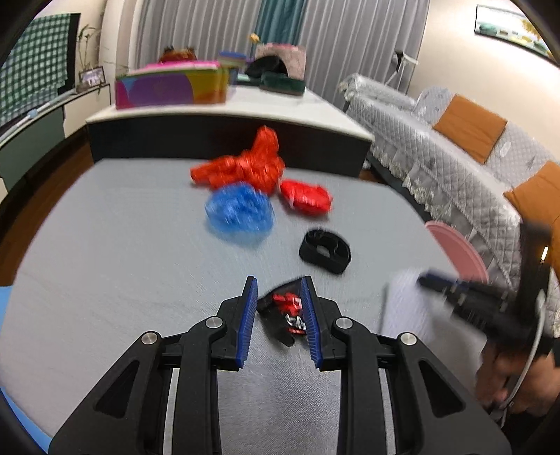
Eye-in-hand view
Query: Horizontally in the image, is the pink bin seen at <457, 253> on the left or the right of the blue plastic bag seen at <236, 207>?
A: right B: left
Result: A: right
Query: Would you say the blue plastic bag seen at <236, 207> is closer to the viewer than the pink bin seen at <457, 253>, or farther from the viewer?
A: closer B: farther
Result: A: closer
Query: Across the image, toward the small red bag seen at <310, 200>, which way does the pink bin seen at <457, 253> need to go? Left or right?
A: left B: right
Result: A: left
